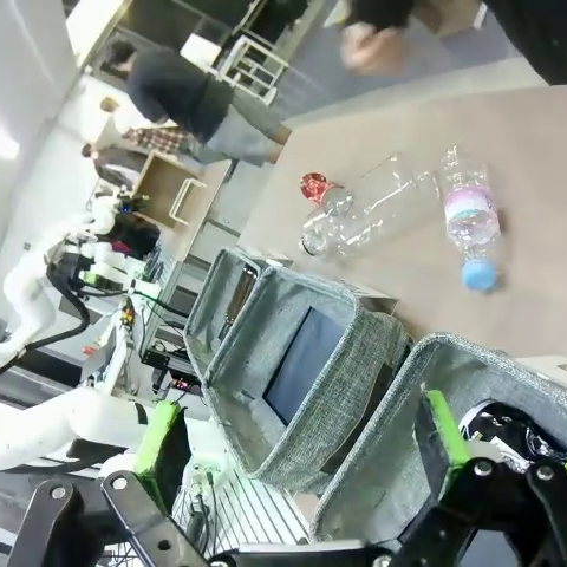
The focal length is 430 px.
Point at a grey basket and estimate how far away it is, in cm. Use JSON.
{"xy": [281, 455], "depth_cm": 40.0}
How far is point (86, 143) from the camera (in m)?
4.539
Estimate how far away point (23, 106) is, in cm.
351.0
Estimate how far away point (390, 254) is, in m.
0.550
